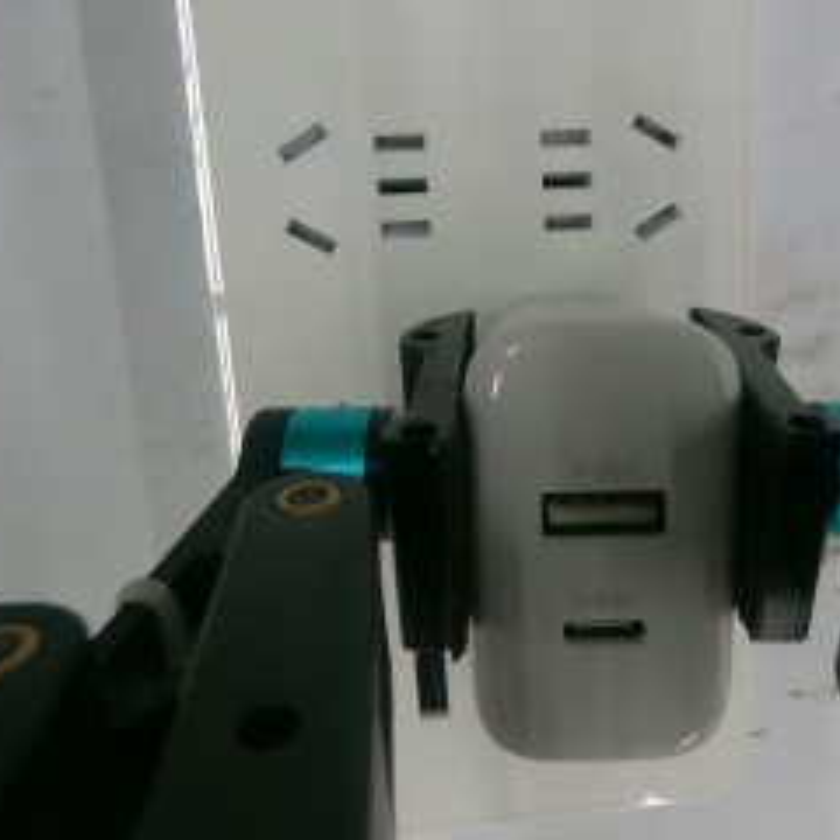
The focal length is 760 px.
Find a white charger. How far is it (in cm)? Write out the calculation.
Location: (600, 383)
Endpoints: (477, 532), (729, 532)
Span in pixels = 729 - 477 = 252 px
Actual span: about 2.3 cm
Distance = focal length * actual span / span in pixels = 760 * 2.3 / 252 = 6.9 cm
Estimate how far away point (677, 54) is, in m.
0.12
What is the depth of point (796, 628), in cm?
7.0
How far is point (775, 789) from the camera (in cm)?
17.4
